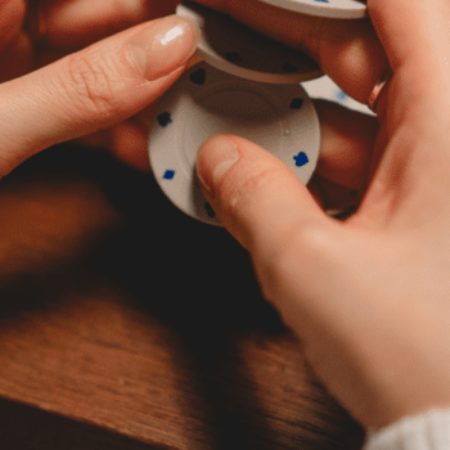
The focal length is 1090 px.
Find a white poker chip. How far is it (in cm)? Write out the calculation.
Position in the image: (228, 116)
Endpoints: (148, 147), (315, 109)
Apparent size = sqrt((315 - 148)**2 + (147 - 109)**2) = 171 px
Physical size ~ 3.9 cm
Distance from the camera = focal length * physical size / apparent size = 1090 * 3.9 / 171 = 24.9 cm
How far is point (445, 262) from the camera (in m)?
0.188
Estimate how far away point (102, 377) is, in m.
0.243
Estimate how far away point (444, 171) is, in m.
0.195
